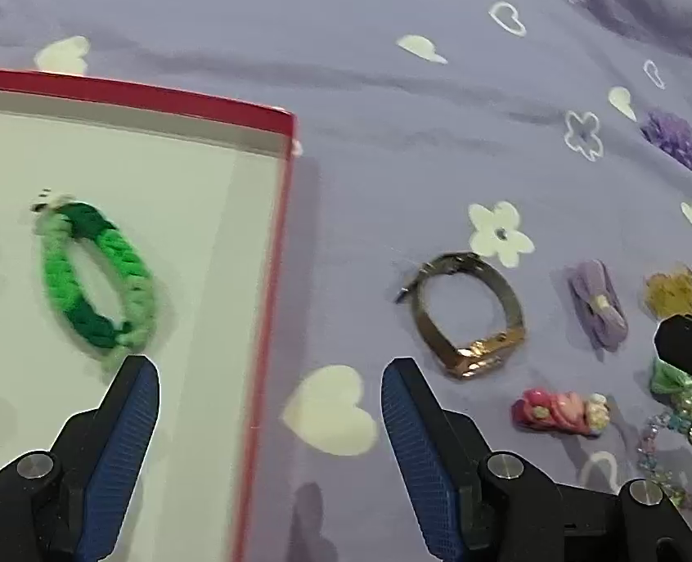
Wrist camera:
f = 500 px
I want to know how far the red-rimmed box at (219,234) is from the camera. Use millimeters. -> approximately 227 millimeters
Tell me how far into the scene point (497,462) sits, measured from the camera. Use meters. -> approximately 0.08 meters
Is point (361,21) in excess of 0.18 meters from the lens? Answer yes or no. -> yes
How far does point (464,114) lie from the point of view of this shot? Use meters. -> approximately 0.31 meters
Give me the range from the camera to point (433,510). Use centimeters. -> approximately 8 centimeters
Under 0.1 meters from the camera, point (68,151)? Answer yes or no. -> no
